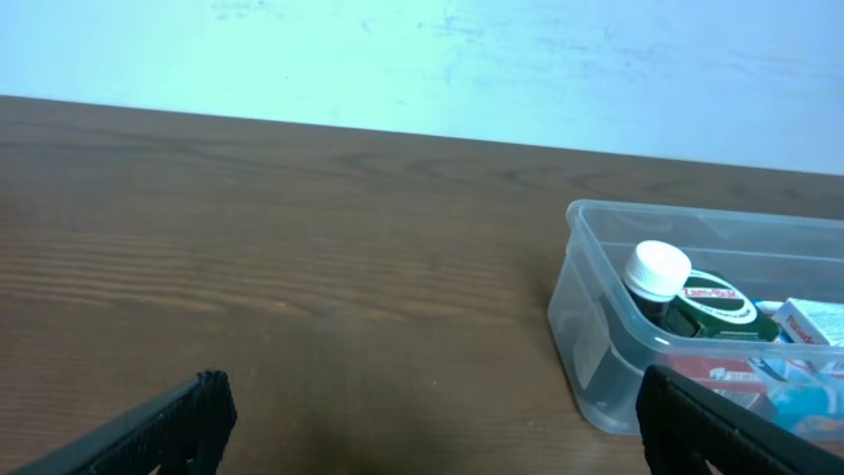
The gripper needs to line up with the white cap; what side-to-side move does that take?
a) right: 12.4 cm
b) left: 12.4 cm
Answer:
a
Relative to the TCP, is the container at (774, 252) off to the right?
a) No
b) Yes
Answer:
b
what is distance of the white cap to the camera
a) 49.3 cm
b) 22.7 cm
c) 106.8 cm
Answer:
b
